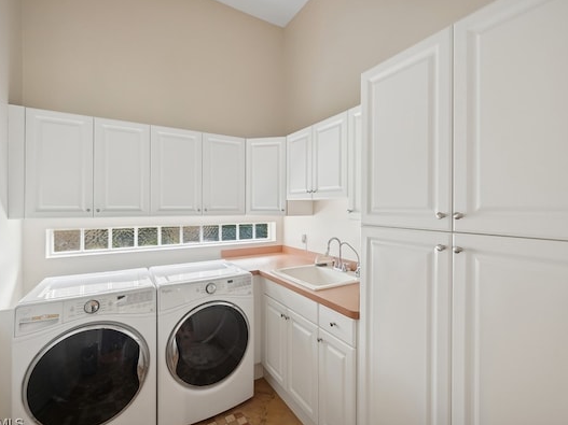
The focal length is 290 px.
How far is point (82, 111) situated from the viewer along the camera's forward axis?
2.26m

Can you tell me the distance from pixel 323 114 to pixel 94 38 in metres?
1.95

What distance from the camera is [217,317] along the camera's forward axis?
6.62 ft

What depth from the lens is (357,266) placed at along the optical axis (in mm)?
2201

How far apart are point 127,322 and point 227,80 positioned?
2.32 meters

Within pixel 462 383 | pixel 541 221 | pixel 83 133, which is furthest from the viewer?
pixel 83 133

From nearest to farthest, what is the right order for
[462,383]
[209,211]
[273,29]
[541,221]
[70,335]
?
[541,221] < [462,383] < [70,335] < [209,211] < [273,29]

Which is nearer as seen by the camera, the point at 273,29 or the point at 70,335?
the point at 70,335

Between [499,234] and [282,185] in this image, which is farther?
[282,185]

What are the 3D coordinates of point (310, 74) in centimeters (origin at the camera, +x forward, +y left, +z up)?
(275, -27, 135)

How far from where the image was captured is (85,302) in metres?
1.66

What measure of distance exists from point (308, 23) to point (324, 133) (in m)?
1.47

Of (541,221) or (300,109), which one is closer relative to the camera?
(541,221)

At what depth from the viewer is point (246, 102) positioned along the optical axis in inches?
117

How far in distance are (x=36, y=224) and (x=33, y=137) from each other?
66 centimetres

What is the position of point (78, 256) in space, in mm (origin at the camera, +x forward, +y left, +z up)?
(2256, 1572, -336)

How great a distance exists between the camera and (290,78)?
10.1 feet

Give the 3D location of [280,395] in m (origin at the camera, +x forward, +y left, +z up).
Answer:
(2.19, 0.02, -1.38)

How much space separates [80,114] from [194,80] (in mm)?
1000

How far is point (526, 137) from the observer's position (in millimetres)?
803

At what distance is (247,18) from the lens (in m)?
2.97

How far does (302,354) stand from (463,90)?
1.67 metres

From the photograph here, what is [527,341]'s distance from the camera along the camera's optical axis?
0.81 metres
